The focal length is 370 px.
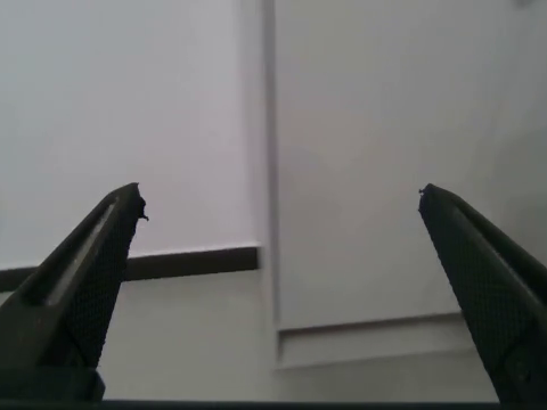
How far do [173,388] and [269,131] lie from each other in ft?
1.490

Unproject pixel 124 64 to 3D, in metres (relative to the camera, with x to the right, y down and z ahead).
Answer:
(-0.206, -0.194, 0.505)

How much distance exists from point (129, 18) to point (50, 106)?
0.568 ft

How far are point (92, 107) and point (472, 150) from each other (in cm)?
49.2

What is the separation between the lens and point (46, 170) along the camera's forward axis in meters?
0.571

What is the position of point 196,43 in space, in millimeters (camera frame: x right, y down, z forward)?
(-105, -219, 503)

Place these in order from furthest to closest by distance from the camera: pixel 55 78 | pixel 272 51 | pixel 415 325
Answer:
1. pixel 415 325
2. pixel 55 78
3. pixel 272 51

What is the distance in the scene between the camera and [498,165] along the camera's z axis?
0.396 metres

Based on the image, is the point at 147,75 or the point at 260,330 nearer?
the point at 147,75

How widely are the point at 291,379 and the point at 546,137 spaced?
18.44 inches

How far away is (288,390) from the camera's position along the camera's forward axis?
1.892 ft

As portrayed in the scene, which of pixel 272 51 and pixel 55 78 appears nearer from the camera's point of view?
pixel 272 51

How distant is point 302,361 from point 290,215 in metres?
0.311

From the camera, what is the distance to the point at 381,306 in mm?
520

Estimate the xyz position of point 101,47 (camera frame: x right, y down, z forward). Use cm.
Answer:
(-23.2, -21.3, 49.1)

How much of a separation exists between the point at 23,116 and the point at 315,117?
448 millimetres

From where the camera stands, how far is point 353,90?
324 mm

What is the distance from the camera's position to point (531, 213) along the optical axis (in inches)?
17.43

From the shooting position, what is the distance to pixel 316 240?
16.63 inches

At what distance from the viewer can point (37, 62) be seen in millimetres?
489

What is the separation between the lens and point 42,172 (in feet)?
1.879

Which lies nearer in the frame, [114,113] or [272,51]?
[272,51]

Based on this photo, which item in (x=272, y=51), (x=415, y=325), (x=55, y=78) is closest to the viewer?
(x=272, y=51)
